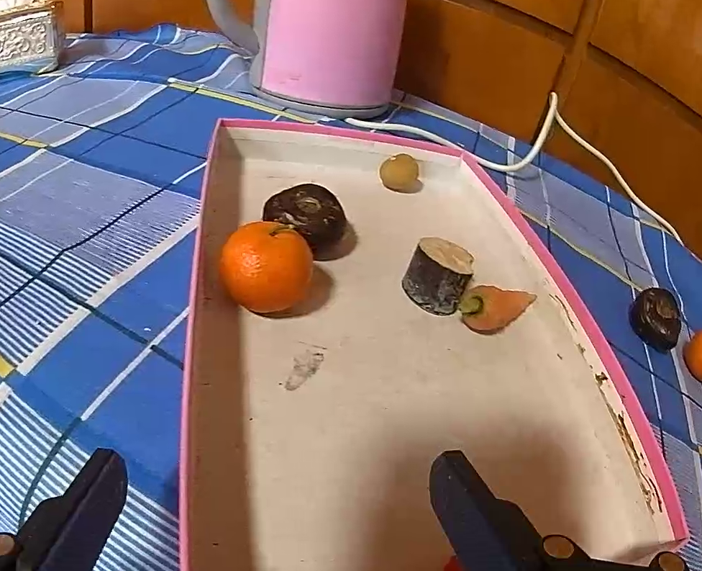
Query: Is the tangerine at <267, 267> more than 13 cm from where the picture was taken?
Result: yes
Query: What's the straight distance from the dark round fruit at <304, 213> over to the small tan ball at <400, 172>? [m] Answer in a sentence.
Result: The actual distance between the dark round fruit at <304, 213> and the small tan ball at <400, 172> is close to 0.109 m.
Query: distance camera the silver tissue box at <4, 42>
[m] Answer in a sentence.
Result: The silver tissue box at <4, 42> appears at a camera distance of 0.382 m.
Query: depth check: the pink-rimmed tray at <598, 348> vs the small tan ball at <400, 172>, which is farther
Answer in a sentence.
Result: Of the pink-rimmed tray at <598, 348> and the small tan ball at <400, 172>, the more remote from the camera is the small tan ball.
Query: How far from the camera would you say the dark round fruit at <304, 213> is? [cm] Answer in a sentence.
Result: From the lens, the dark round fruit at <304, 213> is about 21.8 cm away.
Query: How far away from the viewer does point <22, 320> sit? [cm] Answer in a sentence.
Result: Seen from the camera, point <22, 320> lies at a depth of 15.6 cm.
